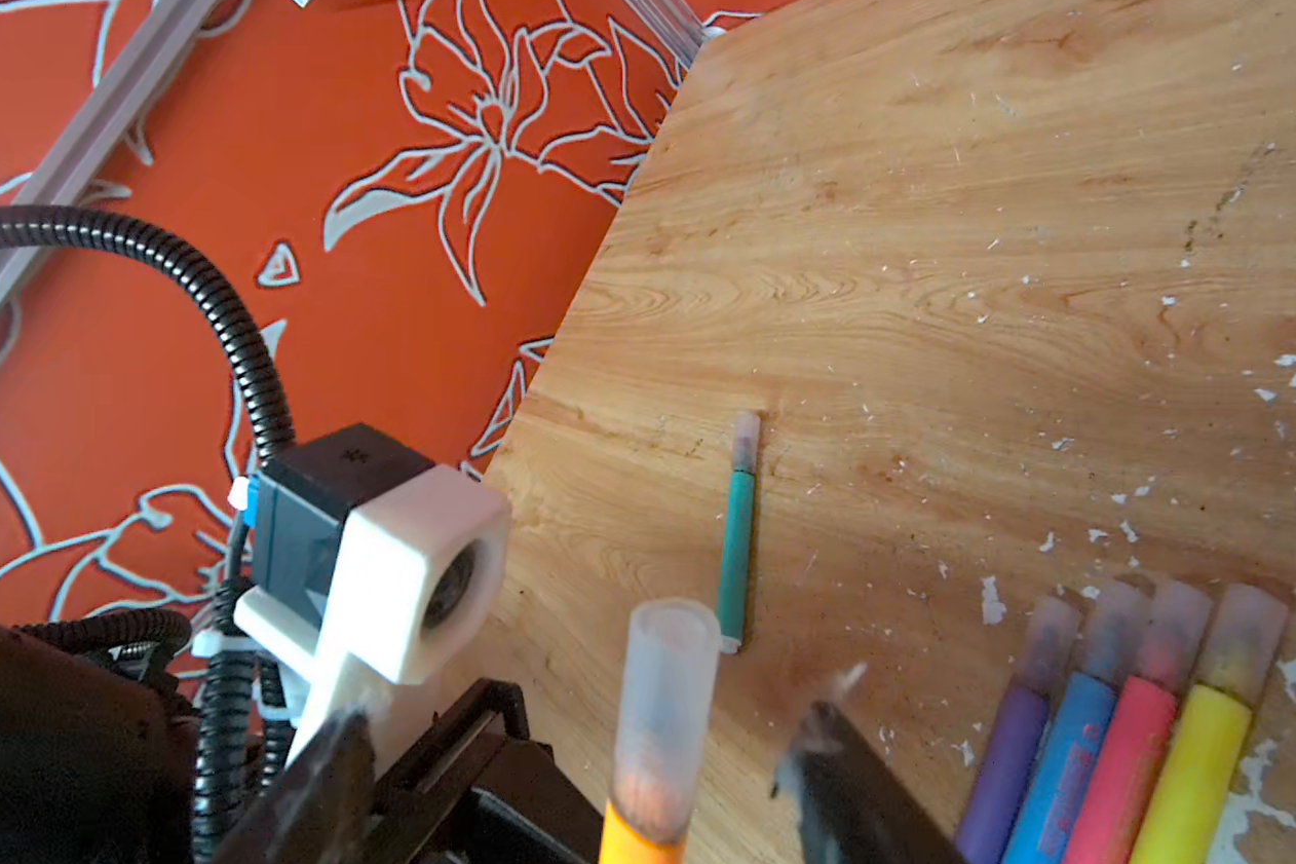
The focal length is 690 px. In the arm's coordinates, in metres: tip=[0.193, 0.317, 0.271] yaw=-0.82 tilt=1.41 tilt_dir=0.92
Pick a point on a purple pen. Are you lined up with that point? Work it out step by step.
Purple pen: pixel (1003, 773)
Where the gripper would land if lowered vertically: below the picture
Gap right in the picture ≈ -0.026 m
Gap up in the picture ≈ 0.060 m
Picture right, in the arm's axes = (cos(yaw), sin(yaw)) = (cos(-0.82), sin(-0.82)) = (0.682, -0.731)
Picture up, in the arm's axes = (-sin(yaw), cos(yaw)) = (0.731, 0.682)
Move = gap right × picture right + gap up × picture up = -0.026 × (0.682, -0.731) + 0.060 × (0.731, 0.682) = (0.026, 0.060) m
New position = tip + move = (0.193, 0.317) + (0.026, 0.060) = (0.219, 0.377) m
Length of the move = √(0.026² + 0.060²) = 0.065 m
Lined up (within 0.02 m)? 0.065 ≥ 0.02, so no
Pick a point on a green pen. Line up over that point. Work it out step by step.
Green pen: pixel (736, 536)
Where the gripper would land if lowered vertically: below the picture
Gap right in the picture ≈ -0.115 m
Gap up in the picture ≈ 0.201 m
Picture right, in the arm's axes = (cos(yaw), sin(yaw)) = (cos(-0.82), sin(-0.82)) = (0.682, -0.731)
Picture up, in the arm's axes = (-sin(yaw), cos(yaw)) = (0.731, 0.682)
Move = gap right × picture right + gap up × picture up = -0.115 × (0.682, -0.731) + 0.201 × (0.731, 0.682) = (0.069, 0.221) m
New position = tip + move = (0.193, 0.317) + (0.069, 0.221) = (0.262, 0.538) m
Length of the move = √(0.069² + 0.221²) = 0.232 m
Lined up before moving (within 0.02 m)? 0.232 ≥ 0.02, so no
